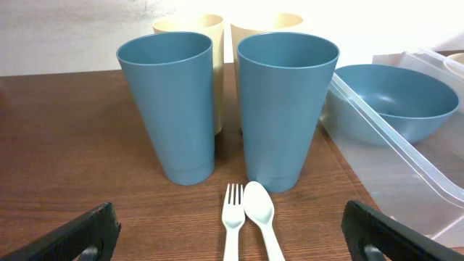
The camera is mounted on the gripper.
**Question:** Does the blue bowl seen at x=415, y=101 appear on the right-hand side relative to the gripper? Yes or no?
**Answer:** Yes.

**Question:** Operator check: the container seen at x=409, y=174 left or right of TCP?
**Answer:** right

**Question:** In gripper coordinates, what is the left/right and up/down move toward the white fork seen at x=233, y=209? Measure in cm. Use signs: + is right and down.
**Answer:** (0.1, 12.5)

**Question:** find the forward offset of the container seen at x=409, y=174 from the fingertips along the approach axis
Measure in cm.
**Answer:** 9.7

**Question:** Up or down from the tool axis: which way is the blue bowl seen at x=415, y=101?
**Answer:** down

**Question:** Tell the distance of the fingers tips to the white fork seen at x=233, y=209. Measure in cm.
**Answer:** 18.0

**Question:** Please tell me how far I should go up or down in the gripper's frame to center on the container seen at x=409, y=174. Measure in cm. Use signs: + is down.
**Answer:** 5.2

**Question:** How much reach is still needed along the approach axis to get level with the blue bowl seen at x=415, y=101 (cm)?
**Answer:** 28.8

